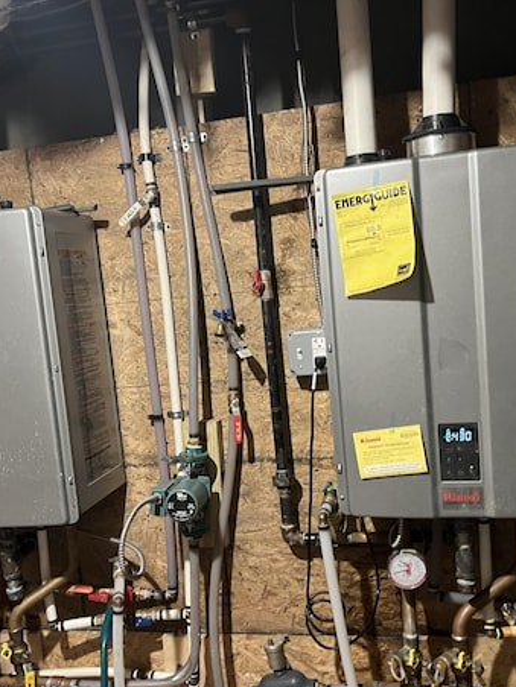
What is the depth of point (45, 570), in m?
1.604
